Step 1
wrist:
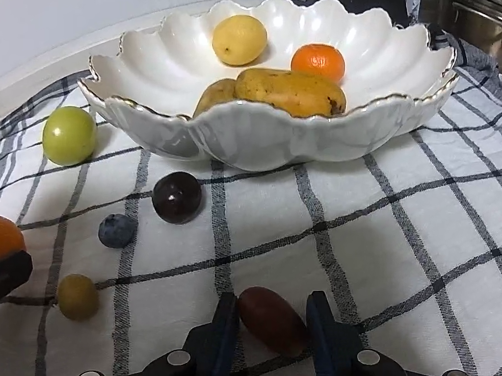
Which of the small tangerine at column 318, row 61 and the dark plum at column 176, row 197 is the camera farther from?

The small tangerine

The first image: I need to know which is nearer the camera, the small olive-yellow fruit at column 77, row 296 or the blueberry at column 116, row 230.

The small olive-yellow fruit

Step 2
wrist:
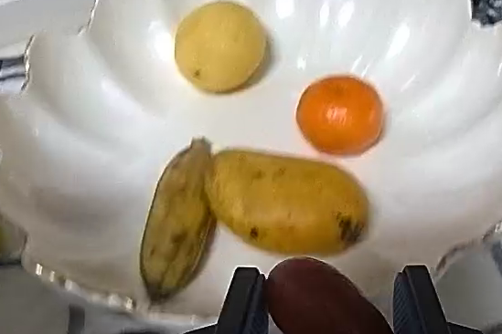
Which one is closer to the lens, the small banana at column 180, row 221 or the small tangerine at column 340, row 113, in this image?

The small banana

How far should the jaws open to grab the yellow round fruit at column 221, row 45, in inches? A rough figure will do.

Roughly 2 in

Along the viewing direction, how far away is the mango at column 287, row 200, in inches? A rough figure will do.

Roughly 10 in

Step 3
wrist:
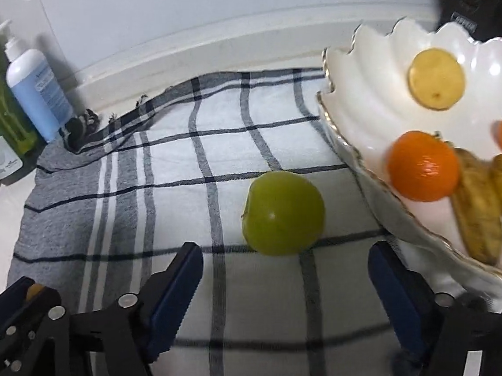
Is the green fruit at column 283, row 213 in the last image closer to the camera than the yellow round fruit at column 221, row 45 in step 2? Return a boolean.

True

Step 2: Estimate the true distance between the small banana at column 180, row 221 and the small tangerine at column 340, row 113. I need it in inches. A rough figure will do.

Roughly 4 in

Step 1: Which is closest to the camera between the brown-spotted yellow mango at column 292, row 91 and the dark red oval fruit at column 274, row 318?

The dark red oval fruit

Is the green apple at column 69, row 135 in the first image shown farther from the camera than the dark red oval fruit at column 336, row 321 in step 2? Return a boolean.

True

